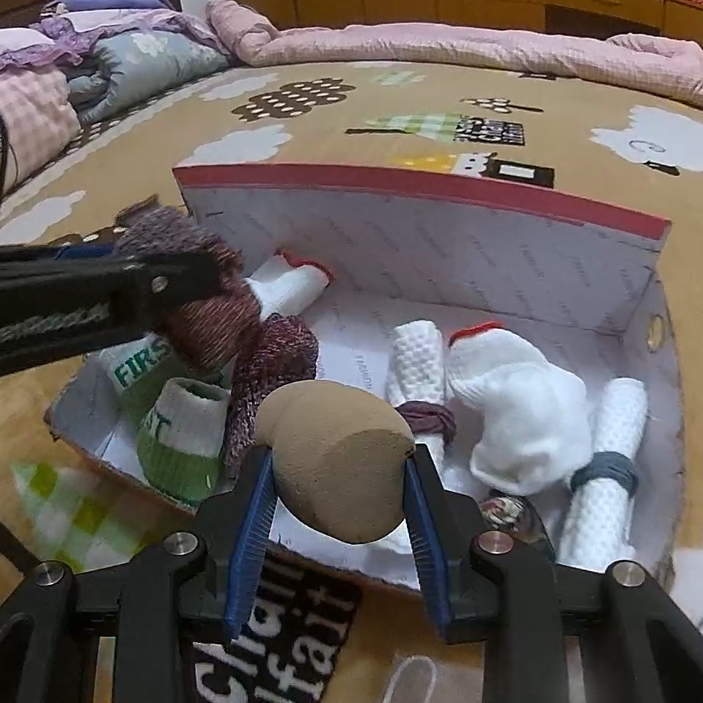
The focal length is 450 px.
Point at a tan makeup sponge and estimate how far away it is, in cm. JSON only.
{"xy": [339, 443], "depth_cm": 10.7}
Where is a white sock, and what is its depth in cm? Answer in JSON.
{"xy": [534, 407], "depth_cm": 15.2}
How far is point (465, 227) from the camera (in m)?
0.215
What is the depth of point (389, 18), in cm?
184.5
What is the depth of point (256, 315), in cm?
18.8
